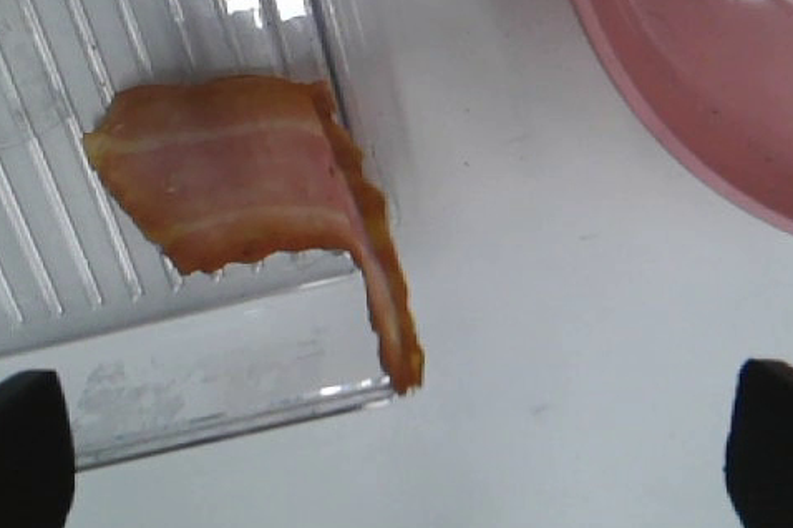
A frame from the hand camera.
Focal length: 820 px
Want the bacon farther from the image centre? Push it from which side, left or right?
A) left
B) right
B
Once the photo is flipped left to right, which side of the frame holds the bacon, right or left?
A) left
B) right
B
